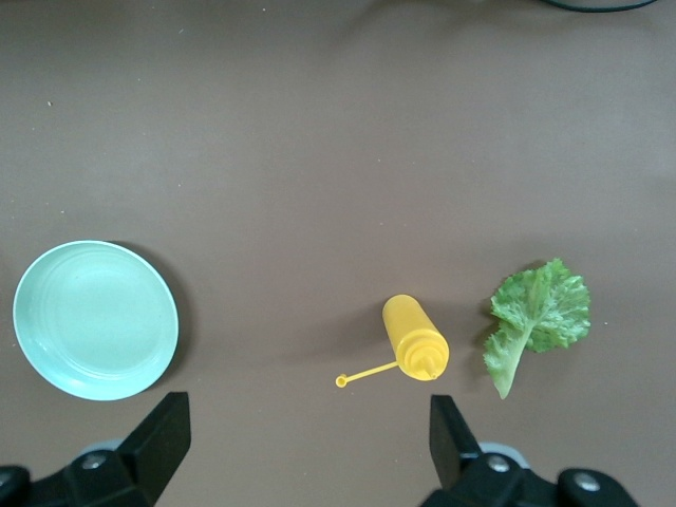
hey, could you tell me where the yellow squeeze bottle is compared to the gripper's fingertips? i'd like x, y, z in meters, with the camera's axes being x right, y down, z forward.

0.080, 0.019, 0.200

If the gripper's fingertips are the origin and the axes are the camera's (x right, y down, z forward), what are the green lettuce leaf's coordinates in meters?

0.251, 0.000, 0.322

